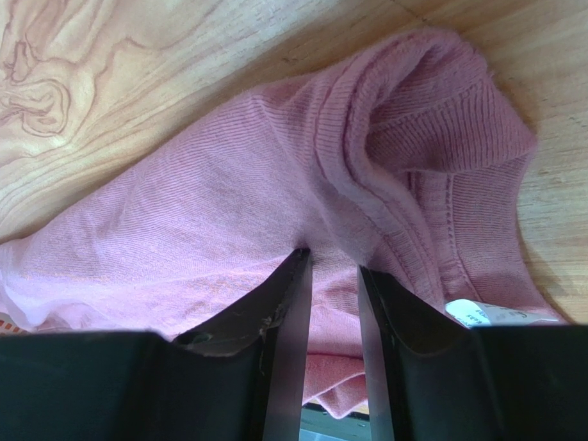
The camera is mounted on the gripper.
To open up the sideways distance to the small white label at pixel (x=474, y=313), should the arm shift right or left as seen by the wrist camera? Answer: left
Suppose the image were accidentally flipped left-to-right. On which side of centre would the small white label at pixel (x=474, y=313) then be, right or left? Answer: left
